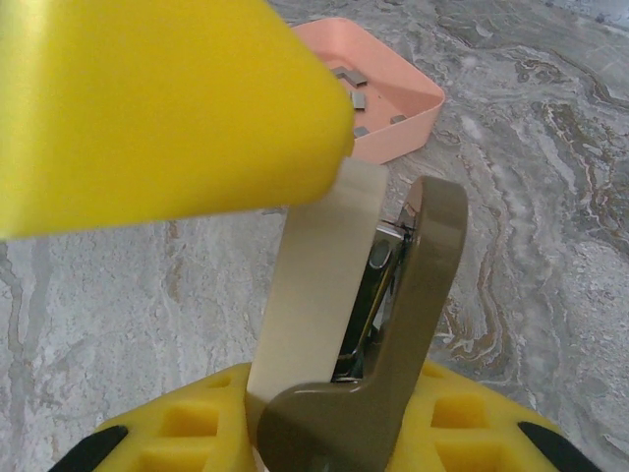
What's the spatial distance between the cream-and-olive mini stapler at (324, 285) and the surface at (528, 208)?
about 26.6 centimeters

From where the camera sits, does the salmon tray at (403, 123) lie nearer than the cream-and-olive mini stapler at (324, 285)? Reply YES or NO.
NO

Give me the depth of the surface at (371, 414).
about 6.6 centimeters

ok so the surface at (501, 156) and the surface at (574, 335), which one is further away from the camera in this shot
the surface at (501, 156)

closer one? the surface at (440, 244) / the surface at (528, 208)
the surface at (440, 244)

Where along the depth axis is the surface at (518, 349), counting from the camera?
about 22.0 centimeters

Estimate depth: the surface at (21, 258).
about 28.5 centimeters

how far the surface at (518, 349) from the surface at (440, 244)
about 19.7 centimeters

